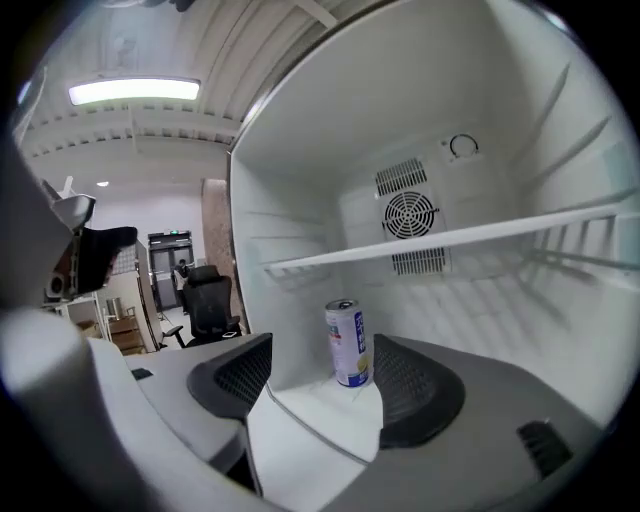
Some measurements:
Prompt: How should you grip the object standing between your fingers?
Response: Gently around its sides, keeping it upright

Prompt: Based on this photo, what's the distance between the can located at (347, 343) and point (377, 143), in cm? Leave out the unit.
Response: 31.3

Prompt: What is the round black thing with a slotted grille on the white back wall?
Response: A fan cover or vent

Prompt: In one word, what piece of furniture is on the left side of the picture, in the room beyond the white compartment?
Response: Chair

